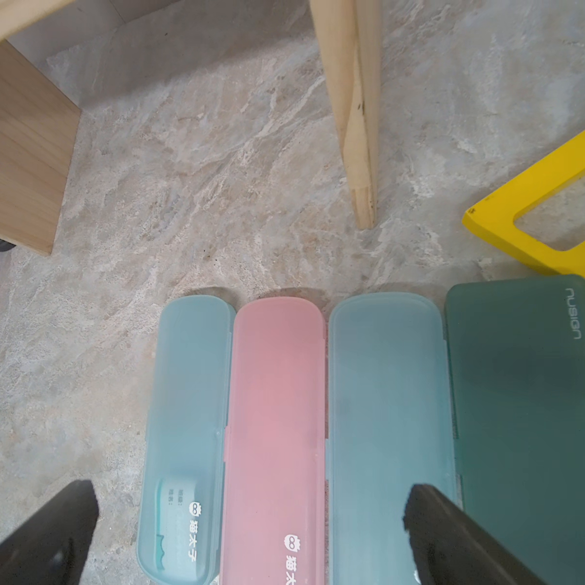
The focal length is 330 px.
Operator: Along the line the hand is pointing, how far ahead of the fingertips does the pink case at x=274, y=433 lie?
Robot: 5.1 inches
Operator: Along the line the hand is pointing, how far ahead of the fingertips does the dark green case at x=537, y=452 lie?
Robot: 2.7 inches
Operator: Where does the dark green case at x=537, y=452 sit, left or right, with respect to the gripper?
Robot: right
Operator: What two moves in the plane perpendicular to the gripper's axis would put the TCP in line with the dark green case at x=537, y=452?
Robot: right by 6.3 inches, then down by 2.4 inches
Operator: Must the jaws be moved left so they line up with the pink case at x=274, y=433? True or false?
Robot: false
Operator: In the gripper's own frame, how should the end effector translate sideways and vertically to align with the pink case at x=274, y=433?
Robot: right by 0.7 inches, then down by 4.4 inches
